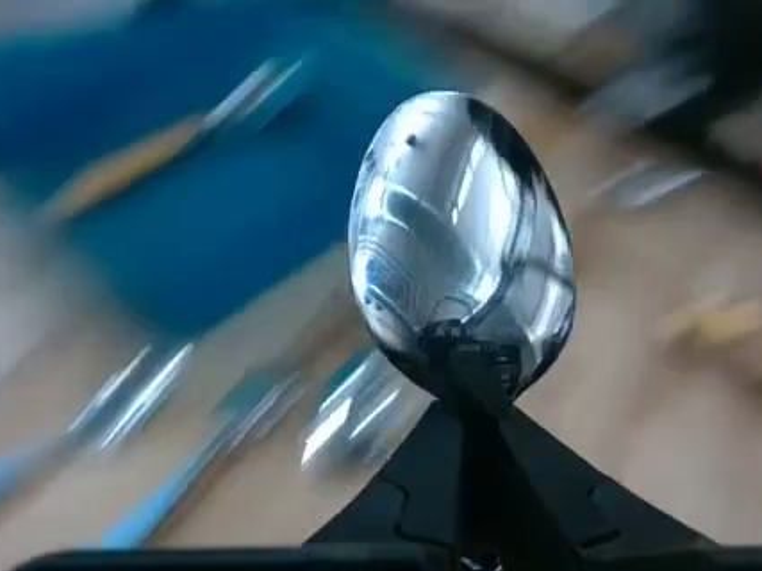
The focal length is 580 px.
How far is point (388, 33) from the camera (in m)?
0.527
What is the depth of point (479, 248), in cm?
10.6
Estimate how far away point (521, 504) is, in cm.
7.5
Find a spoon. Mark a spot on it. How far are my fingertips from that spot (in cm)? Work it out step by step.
Where the fingertips would meet: at (474, 427), depth: about 11.0 cm
Spoon: at (461, 266), depth: about 10.6 cm
Forward = object depth - fingertip depth = 10.6 - 11.0 = -0.4 cm
Right of the fingertips: about -0.3 cm
Down from the fingertips: about -3.0 cm
Distance = sqrt(forward^2 + right^2 + down^2) = sqrt((-0.4)^2 + (-0.3)^2 + (-3.0)^2) = 3.0 cm
